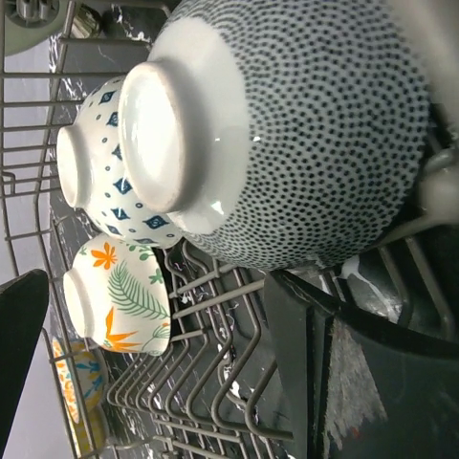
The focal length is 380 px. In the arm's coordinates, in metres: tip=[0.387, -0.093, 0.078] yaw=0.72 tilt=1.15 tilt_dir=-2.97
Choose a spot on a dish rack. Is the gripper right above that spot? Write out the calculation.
Dish rack: at (228, 420)
Where the gripper would land: (276, 245)
Offset right in the picture: about -0.027 m
Offset up in the picture: about -0.141 m
Picture right, in the arm's axes = (cos(yaw), sin(yaw)) = (cos(0.72), sin(0.72)) = (0.752, 0.659)
Picture up, in the arm's axes = (-sin(yaw), cos(yaw)) = (-0.659, 0.752)
Move = offset right * picture right + offset up * picture up = -0.027 * (0.752, 0.659) + (-0.141) * (-0.659, 0.752) = (0.073, -0.124) m
Target = tip + move = (0.387, -0.093) + (0.073, -0.124) = (0.460, -0.217) m
Distance to move = sqrt(0.073^2 + (-0.124)^2) = 0.144 m
Lined up (within 0.02 m)? 0.144 >= 0.02, so no
